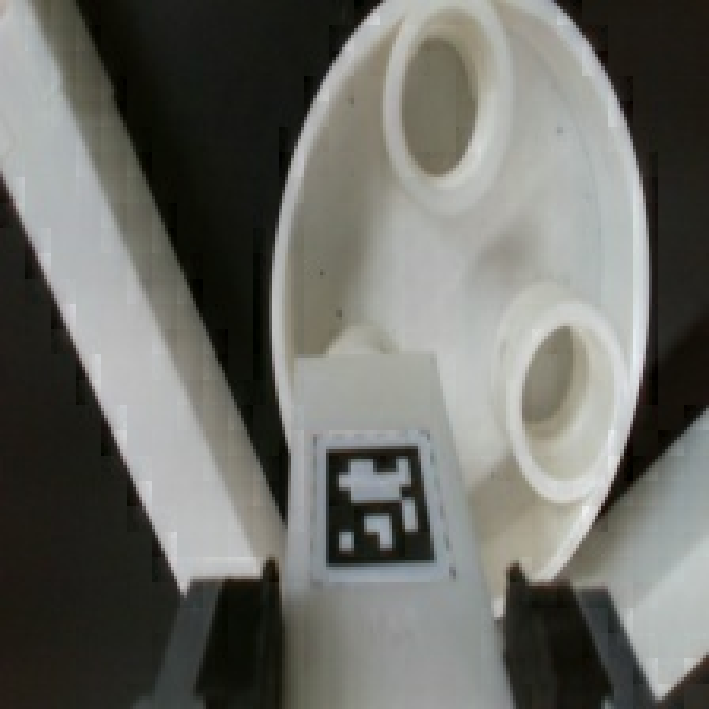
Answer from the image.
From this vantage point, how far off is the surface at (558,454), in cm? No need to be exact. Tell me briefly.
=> The z-distance from the camera to the surface at (558,454) is 15 cm.
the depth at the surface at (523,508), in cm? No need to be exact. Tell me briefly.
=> Measured from the camera, the surface at (523,508) is 16 cm away.
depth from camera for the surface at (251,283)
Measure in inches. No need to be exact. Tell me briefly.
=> Measured from the camera, the surface at (251,283) is 6 in away.
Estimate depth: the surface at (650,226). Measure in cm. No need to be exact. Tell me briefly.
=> In this image, the depth of the surface at (650,226) is roughly 16 cm.
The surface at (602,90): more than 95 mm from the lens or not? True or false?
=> True
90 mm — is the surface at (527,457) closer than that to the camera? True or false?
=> False
